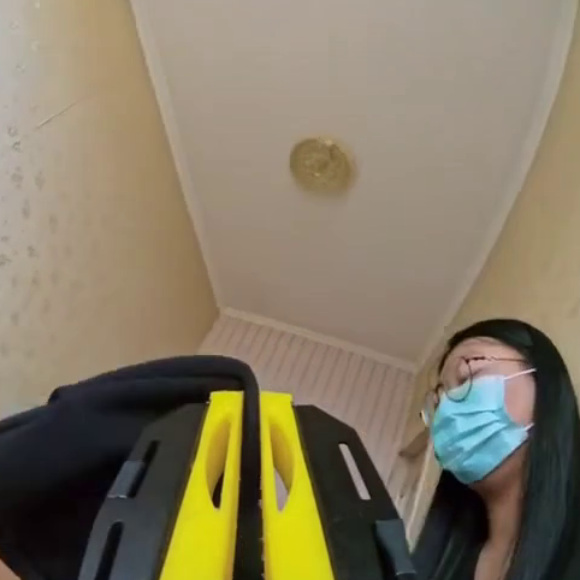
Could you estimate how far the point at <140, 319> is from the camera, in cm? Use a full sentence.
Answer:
From the viewpoint of this photo, the point at <140, 319> is 238cm away.
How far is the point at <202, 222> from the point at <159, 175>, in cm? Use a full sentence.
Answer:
The segment joining the point at <202, 222> and the point at <159, 175> has a length of 57cm.
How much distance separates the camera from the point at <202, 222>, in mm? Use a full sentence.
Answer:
The point at <202, 222> has a depth from the camera of 2698mm.
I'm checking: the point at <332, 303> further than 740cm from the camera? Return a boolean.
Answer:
False
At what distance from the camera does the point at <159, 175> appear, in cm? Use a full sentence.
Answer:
The range from the camera to the point at <159, 175> is 223cm.
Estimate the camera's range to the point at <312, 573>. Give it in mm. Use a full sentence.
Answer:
From where the picture was taken, the point at <312, 573> is about 52mm away.
